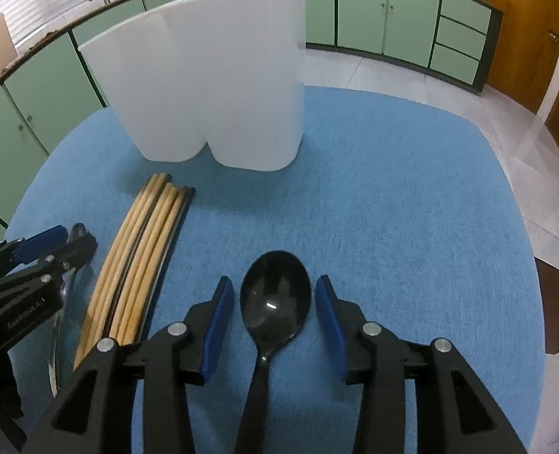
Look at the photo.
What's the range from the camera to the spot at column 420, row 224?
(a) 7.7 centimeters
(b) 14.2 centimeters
b
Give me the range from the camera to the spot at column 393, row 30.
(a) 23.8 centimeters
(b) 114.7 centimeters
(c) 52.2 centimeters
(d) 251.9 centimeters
b
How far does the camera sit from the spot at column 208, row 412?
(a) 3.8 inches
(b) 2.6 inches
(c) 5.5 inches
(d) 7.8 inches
a
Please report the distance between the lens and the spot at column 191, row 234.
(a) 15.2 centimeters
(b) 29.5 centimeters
a
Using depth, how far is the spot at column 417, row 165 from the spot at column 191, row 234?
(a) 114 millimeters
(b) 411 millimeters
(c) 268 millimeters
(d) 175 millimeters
d
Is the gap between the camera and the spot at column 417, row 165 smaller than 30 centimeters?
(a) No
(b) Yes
b
